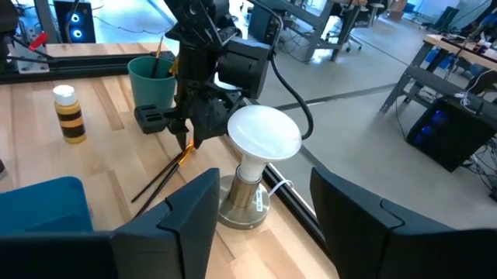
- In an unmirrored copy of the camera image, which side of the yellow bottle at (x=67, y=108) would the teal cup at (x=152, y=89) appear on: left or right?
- right
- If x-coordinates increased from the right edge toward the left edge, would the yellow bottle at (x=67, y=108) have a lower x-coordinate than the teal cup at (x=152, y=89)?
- no
